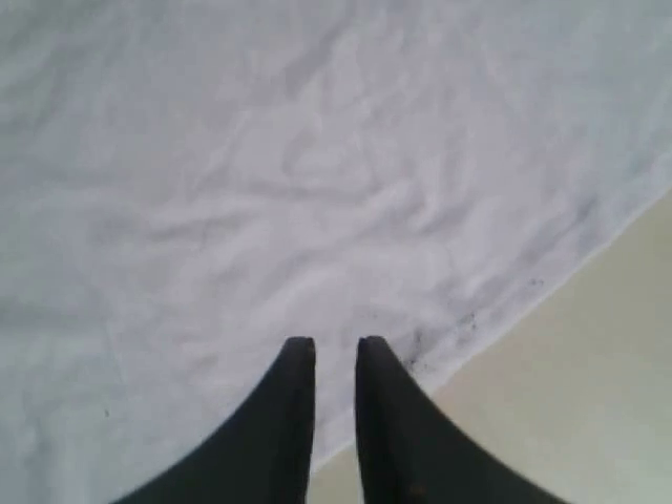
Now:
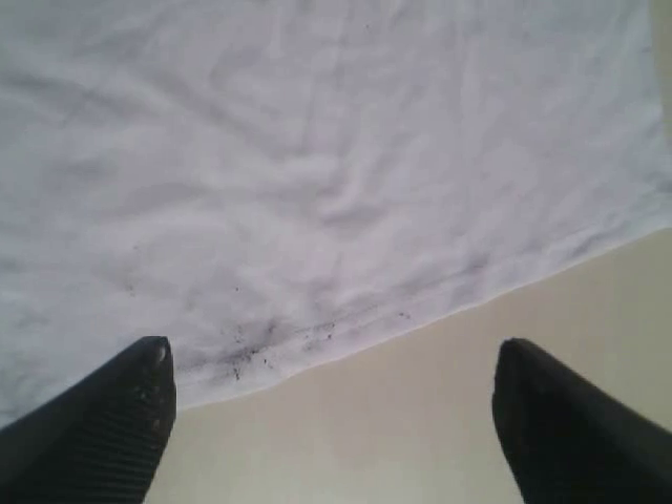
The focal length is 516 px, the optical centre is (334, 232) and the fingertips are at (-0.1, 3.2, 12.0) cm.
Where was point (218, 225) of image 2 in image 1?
[338, 274]
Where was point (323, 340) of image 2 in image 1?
[470, 331]
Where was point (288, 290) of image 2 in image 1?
[420, 300]
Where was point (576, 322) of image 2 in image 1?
out of view
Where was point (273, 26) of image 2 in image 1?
[310, 108]
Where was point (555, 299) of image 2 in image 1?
out of view
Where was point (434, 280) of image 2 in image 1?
[550, 242]
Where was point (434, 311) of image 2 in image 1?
[564, 267]
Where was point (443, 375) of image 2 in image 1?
[605, 322]
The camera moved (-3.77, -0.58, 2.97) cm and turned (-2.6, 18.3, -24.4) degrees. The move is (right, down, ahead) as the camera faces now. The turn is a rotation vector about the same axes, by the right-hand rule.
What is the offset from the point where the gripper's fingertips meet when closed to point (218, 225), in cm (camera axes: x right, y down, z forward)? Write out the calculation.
Same point in image 1: (338, 274)
Lens distortion: small
Corrected for the turn = (338, 274) rotated by (2.6, -18.3, 24.4) degrees = (159, 214)
Parallax in x = 159 − 218 = -59 px
Pixels from centre = 159 − 334 = -175 px
Depth = (focal length × move right − pixels from centre × move ahead) / parallax = (516 × (-3.77) − (-175) × 2.97) / (-59) = (-1945.32 − (-519.75)) / (-59) = -1425.57 / (-59) = 24.2 cm
Right of the camera = (x − centre x) × depth / focal length = (218 − 334) × 24.2 / 516 = -5.4 cm
Down from the camera = (y − centre y) × depth / focal length = (225 − 232) × 24.2 / 516 = -0.3 cm
From the fingertips = (right, down, depth) − fingertips = (-5.4, -0.3, 24.2) − (-0.1, 3.2, 12.0) = (-5.3, -3.5, 12.2) cm
Would the fingertips close on that exact spot? no
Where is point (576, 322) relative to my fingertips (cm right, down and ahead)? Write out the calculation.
Same point in image 1: out of view, so can't triangulate
Estimated depth ≈ 30.6 cm
Right of the camera ≈ 14.2 cm
Down from the camera ≈ 5.3 cm
From the fingertips = (right, down, depth) − fingertips = (14.2, 5.3, 30.6) − (-0.1, 3.2, 12.0) = (14.3, 2.1, 18.6) cm
Would the fingertips close on that exact spot? no
